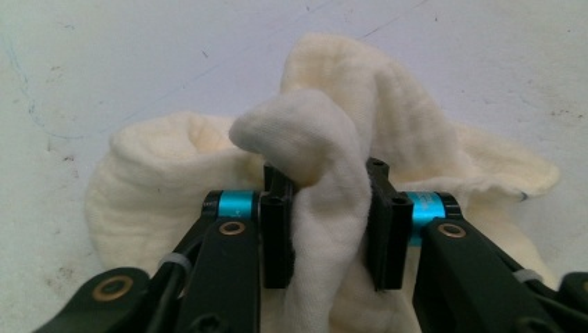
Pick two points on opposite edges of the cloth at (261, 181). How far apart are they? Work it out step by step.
Real size ≈ 16.4 cm
Edges: (91, 180), (552, 185)
Size in pixels = √((552 - 91)² + (185 - 180)²) = 461 px
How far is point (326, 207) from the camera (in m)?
0.08
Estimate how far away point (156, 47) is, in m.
0.17
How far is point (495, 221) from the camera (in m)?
0.09
